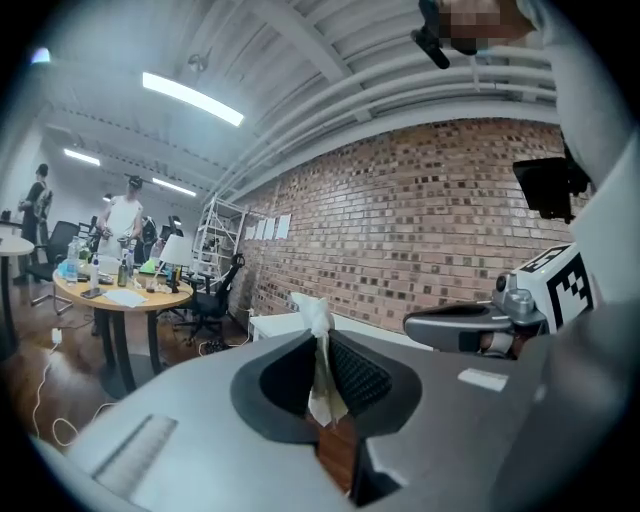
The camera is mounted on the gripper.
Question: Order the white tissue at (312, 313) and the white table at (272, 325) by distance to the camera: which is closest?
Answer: white tissue

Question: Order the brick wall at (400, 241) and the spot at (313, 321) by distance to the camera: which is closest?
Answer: spot at (313, 321)

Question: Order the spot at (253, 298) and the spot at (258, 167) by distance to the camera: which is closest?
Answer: spot at (253, 298)

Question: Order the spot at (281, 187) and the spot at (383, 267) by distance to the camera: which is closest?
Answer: spot at (383, 267)

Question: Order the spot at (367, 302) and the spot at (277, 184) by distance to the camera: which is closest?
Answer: spot at (367, 302)

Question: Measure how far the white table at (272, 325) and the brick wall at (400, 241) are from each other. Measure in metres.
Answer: 0.89

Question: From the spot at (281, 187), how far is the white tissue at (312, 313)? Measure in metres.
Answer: 2.16

